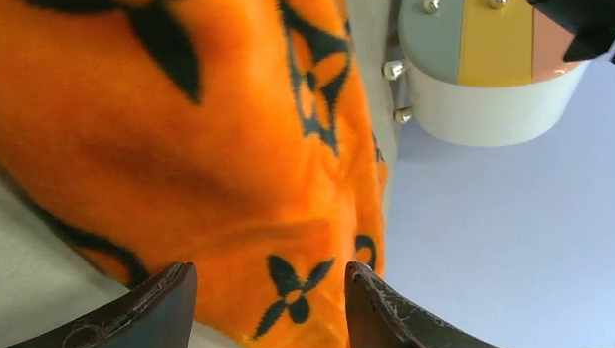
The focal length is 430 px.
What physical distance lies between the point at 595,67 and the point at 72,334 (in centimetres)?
88.7

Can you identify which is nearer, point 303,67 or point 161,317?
point 161,317

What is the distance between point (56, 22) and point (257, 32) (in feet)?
0.167

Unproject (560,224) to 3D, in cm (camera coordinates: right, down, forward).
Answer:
(38.3, 7.6, 65.4)

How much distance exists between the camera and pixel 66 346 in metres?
0.072

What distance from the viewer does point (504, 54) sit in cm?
51.9

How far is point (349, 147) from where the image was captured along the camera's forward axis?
0.206 meters

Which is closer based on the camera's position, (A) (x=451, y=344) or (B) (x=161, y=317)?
(A) (x=451, y=344)

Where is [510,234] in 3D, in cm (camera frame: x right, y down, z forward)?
(31.3, 9.4, 66.7)

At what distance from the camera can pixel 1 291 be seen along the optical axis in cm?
11.0

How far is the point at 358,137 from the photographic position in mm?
209

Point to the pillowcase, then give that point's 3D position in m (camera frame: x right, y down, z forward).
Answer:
[161, 124], at (-0.039, -0.013, 0.114)

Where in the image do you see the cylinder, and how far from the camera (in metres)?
(485, 64), 0.521 metres

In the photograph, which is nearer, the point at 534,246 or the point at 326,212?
the point at 326,212

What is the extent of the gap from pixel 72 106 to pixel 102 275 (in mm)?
67

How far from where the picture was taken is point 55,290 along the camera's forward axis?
12.5 centimetres

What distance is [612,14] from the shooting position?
0.877 feet

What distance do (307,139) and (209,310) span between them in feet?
0.254

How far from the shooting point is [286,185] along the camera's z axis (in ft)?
0.507
